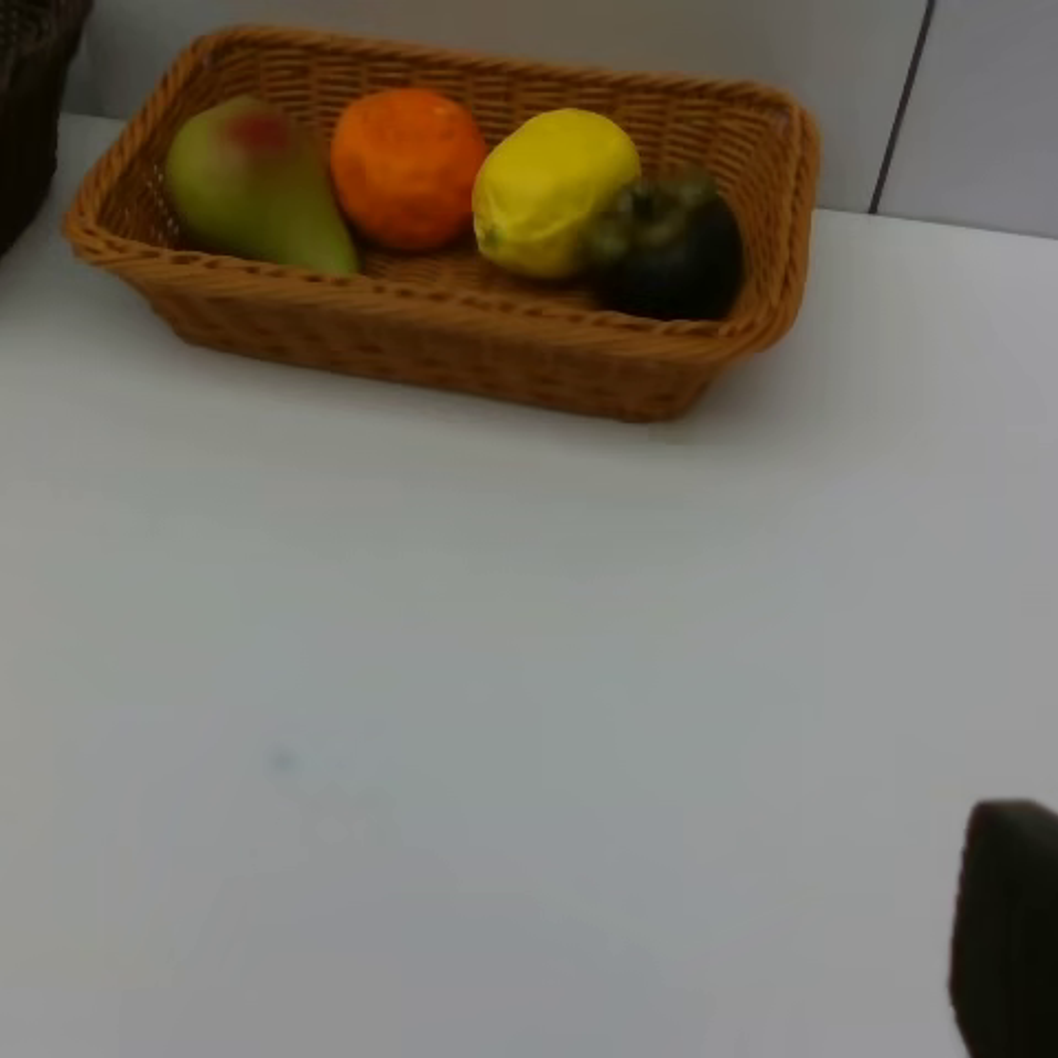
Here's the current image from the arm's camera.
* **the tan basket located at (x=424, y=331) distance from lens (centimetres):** 52
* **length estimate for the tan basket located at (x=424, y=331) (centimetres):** 30
